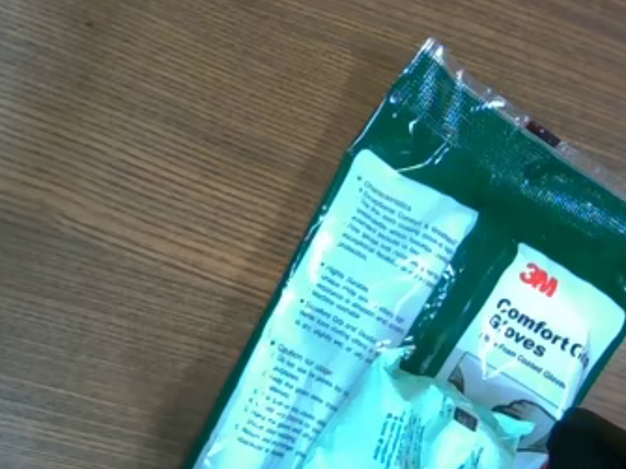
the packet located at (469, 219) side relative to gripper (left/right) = right
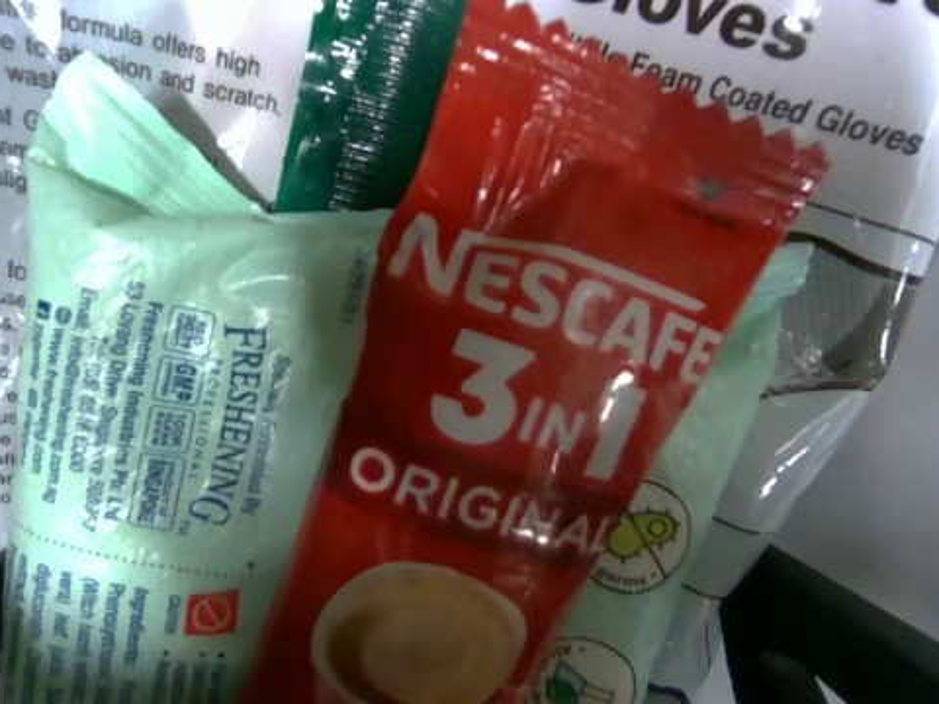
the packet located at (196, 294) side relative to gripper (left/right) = left
